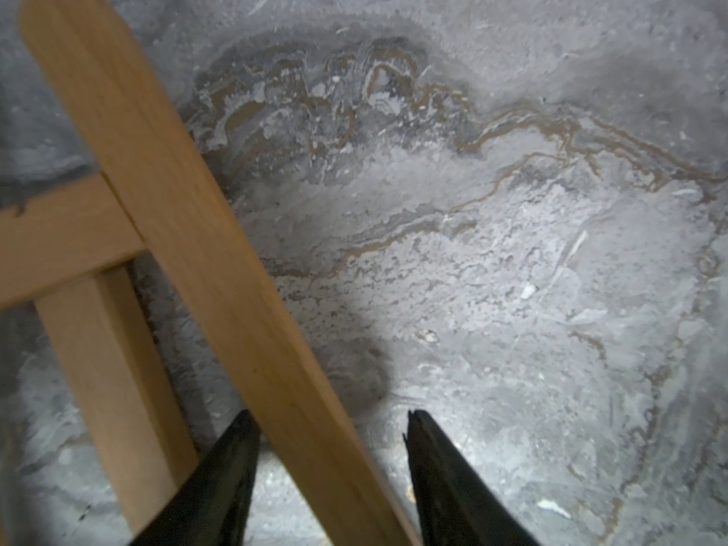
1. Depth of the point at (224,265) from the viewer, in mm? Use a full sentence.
Measured from the camera, the point at (224,265) is 71 mm away.
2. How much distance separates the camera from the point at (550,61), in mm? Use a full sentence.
The camera sees the point at (550,61) at a depth of 114 mm.
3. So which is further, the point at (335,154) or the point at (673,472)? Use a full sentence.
Comparing how far the point at (335,154) and the point at (673,472) are from the camera, the farther is the point at (673,472).
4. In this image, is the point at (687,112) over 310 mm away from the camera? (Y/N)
N
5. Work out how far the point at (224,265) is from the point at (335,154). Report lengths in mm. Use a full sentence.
The straight-line distance between the point at (224,265) and the point at (335,154) is 54 mm.
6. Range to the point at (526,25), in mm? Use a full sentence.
The point at (526,25) has a depth from the camera of 112 mm.
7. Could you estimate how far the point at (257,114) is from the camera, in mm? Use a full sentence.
In this image, the depth of the point at (257,114) is roughly 98 mm.
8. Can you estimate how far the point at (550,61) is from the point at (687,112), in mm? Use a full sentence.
The vector from the point at (687,112) to the point at (550,61) has a length of 58 mm.
